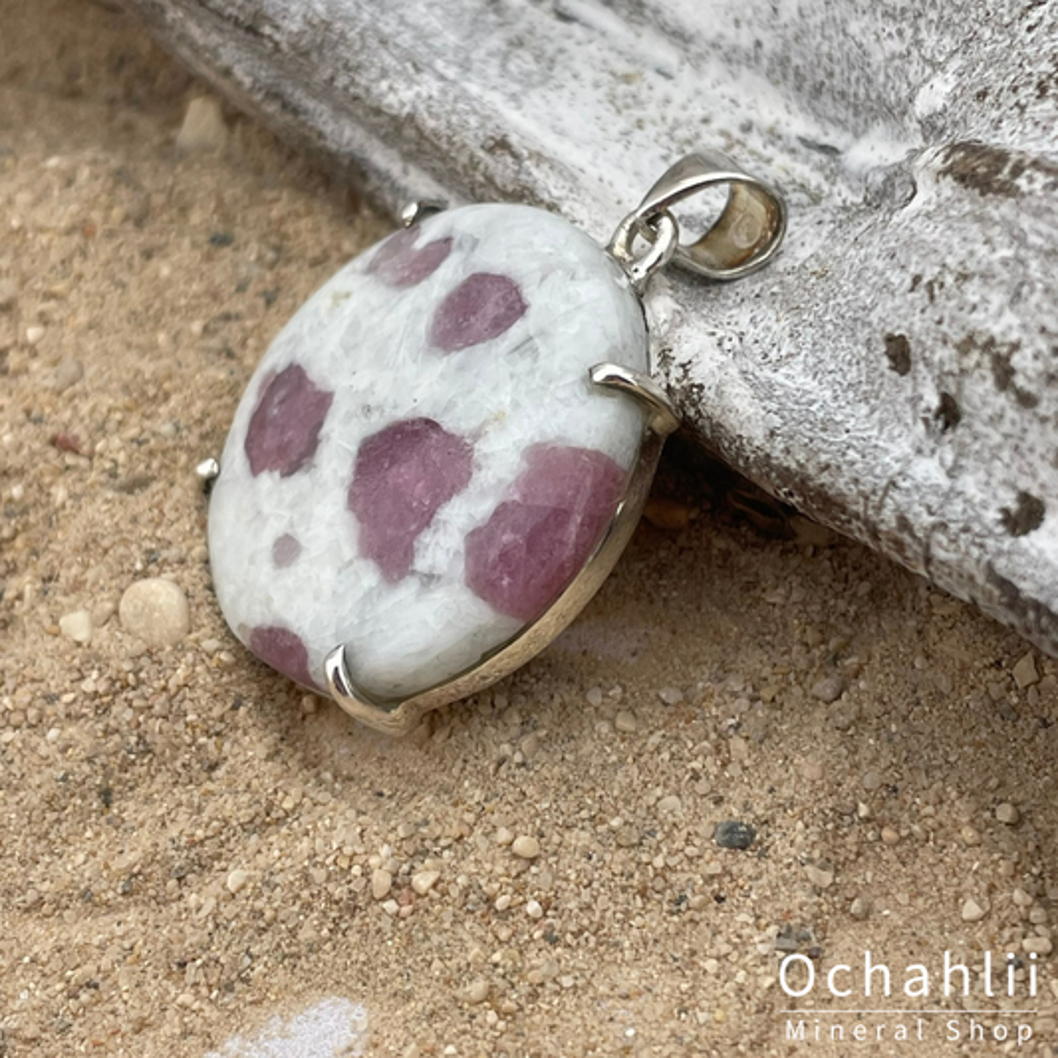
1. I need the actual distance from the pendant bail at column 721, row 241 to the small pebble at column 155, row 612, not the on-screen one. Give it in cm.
4.2 centimeters
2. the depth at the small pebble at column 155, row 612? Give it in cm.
11.8 centimeters
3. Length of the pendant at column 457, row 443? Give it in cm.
4.0 centimeters
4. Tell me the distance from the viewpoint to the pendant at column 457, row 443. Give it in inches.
4.3 inches
